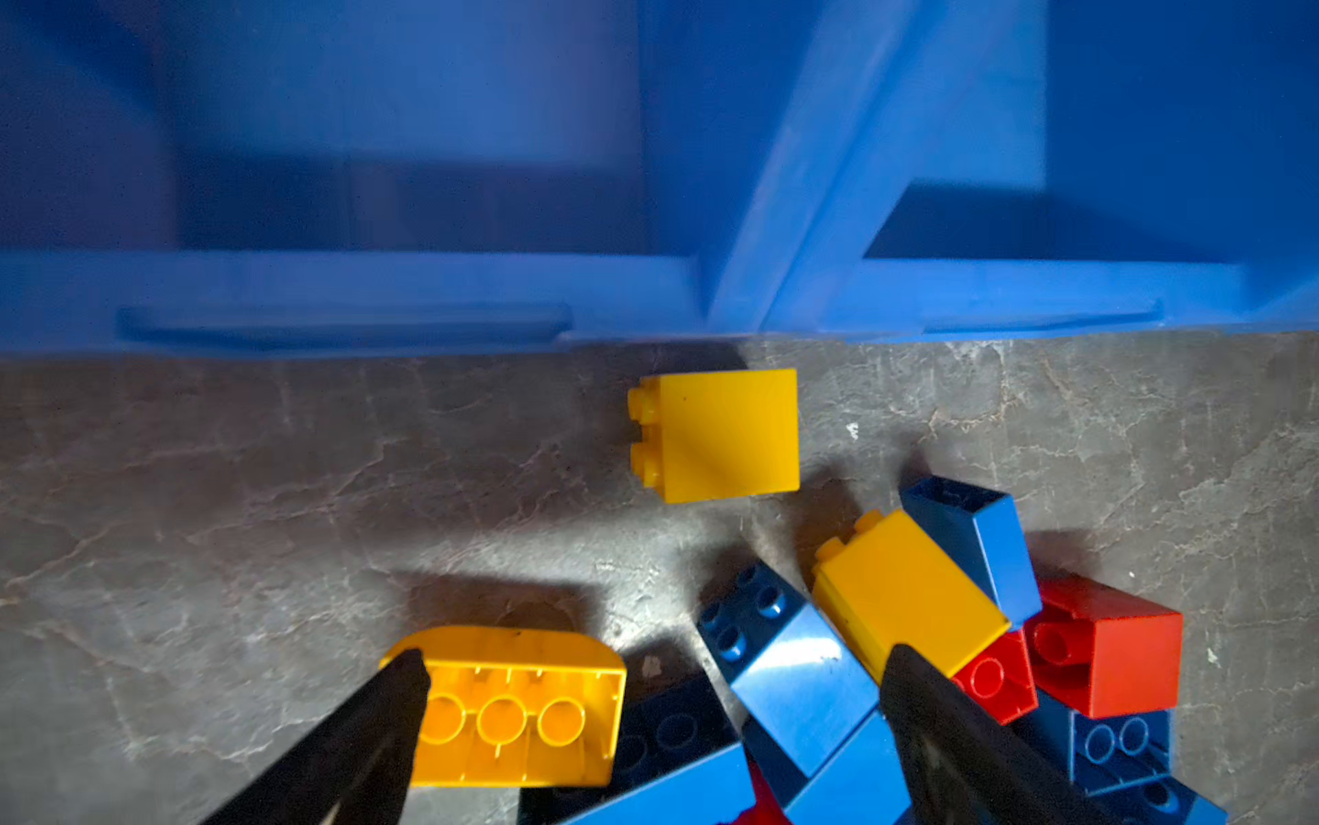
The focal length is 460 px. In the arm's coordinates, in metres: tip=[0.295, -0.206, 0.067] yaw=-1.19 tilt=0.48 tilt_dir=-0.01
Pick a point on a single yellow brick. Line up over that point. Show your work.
Single yellow brick: at (719, 434)
Going straight down, the gripper lands at: (615, 570)
Error right in the picture: about 0.024 m
Error up in the picture: about 0.044 m
Picture right, in the arm's axes = (cos(yaw), sin(yaw)) = (cos(-1.19), sin(-1.19)) = (0.372, -0.928)
Picture up, in the arm's axes = (-sin(yaw), cos(yaw)) = (0.928, 0.372)
Move = error right * picture right + error up * picture up = 0.024 * (0.372, -0.928) + 0.044 * (0.928, 0.372) = (0.050, -0.006) m
Goal = tip + move = (0.295, -0.206) + (0.050, -0.006) = (0.345, -0.212) m
Length of the move = sqrt(0.050^2 + (-0.006)^2) = 0.050 m
Already lined up (within 0.02 m)? 0.050 >= 0.02, so no
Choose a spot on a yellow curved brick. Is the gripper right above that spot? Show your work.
Yellow curved brick: at (516, 706)
Going straight down, the gripper lands at: (615, 570)
Error right in the picture: about -0.030 m
Error up in the picture: about -0.026 m
Picture right, in the arm's axes = (cos(yaw), sin(yaw)) = (cos(-1.19), sin(-1.19)) = (0.372, -0.928)
Picture up, in the arm's axes = (-sin(yaw), cos(yaw)) = (0.928, 0.372)
Move = error right * picture right + error up * picture up = -0.030 * (0.372, -0.928) + (-0.026) * (0.928, 0.372) = (-0.035, 0.018) m
Goal = tip + move = (0.295, -0.206) + (-0.035, 0.018) = (0.260, -0.188) m
Length of the move = sqrt((-0.035)^2 + 0.018^2) = 0.039 m
Lined up (within 0.02 m)? 0.039 >= 0.02, so no
